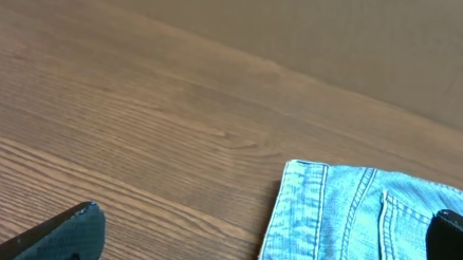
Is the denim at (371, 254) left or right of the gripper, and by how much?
7.9 cm right
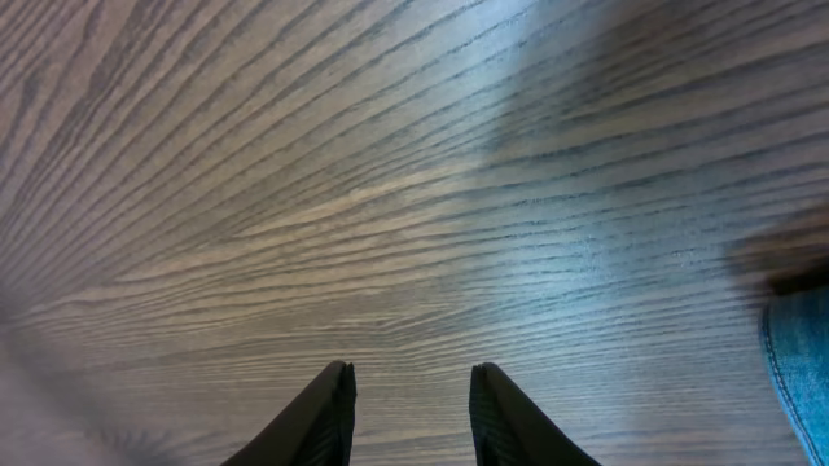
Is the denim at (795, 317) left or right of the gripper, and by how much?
12.2 cm right
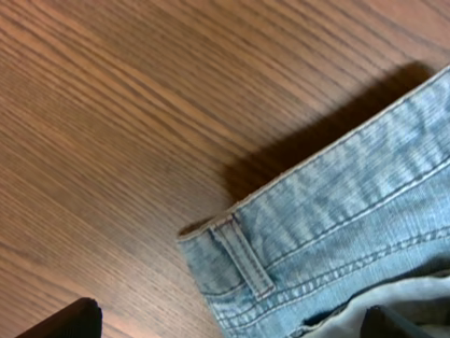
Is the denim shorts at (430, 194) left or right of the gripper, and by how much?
9.6 cm right
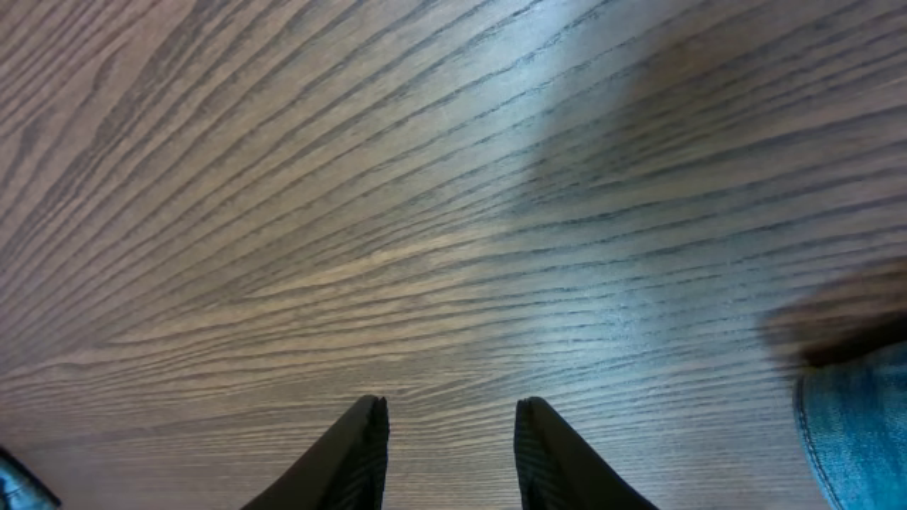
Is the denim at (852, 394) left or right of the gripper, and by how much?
12.0 cm right
